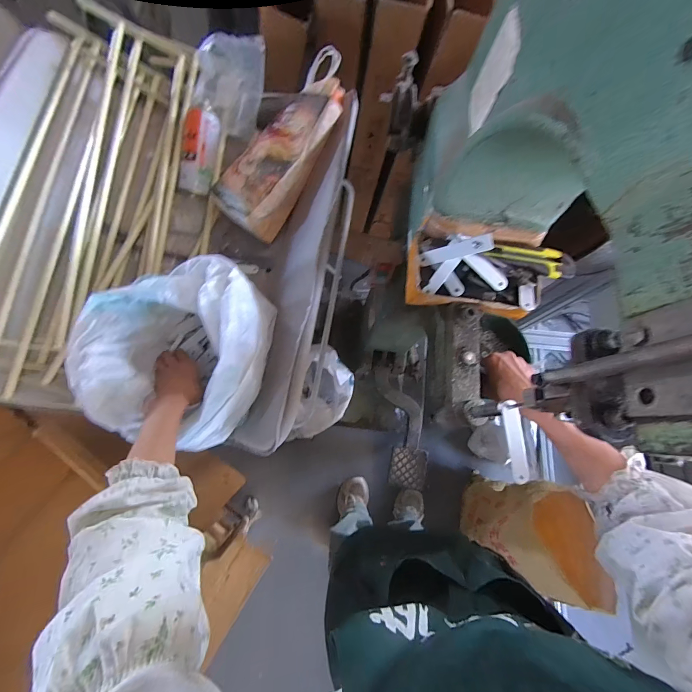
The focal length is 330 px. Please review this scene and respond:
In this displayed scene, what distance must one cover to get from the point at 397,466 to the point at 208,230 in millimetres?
994

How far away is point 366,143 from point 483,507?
4.370 feet

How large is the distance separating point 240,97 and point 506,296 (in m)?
0.707

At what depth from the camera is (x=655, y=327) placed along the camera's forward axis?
0.157 m

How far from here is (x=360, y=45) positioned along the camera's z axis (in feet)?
2.670

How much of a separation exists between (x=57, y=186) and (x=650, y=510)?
3.335 feet

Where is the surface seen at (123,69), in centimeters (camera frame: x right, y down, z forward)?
(-46.6, -57.9, 68.5)

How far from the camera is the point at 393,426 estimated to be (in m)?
1.286

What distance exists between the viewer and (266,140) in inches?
25.81

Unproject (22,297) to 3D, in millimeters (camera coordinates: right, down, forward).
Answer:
(-575, -86, 580)

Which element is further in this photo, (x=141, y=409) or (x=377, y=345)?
(x=377, y=345)

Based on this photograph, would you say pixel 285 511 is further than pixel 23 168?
Yes

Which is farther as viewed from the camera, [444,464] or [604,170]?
[444,464]

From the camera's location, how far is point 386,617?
28.1cm

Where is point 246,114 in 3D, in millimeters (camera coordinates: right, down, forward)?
(-220, -511, 723)

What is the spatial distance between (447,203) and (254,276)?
42.1 centimetres

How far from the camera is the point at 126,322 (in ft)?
1.591

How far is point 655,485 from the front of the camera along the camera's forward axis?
33.5 centimetres

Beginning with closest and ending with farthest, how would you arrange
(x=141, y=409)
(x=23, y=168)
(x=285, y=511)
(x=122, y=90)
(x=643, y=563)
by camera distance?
1. (x=643, y=563)
2. (x=141, y=409)
3. (x=23, y=168)
4. (x=122, y=90)
5. (x=285, y=511)

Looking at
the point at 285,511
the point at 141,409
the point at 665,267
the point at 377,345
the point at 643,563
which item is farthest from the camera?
the point at 285,511

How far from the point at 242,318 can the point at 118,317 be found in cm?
17.8

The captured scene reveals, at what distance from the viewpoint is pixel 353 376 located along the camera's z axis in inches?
45.11

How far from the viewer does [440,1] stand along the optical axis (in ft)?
2.390
